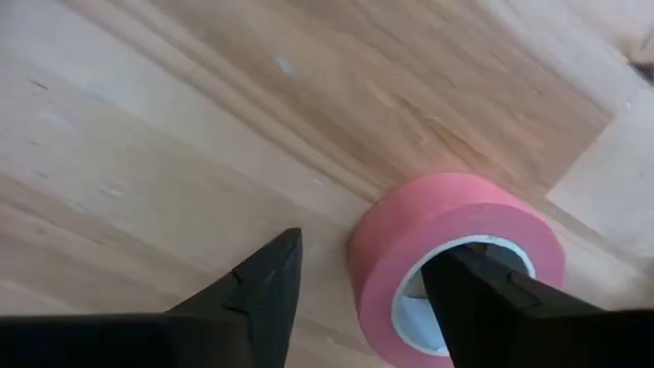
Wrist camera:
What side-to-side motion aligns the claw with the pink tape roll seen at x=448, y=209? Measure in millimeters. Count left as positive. -21
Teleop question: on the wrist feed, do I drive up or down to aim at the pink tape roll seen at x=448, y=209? up
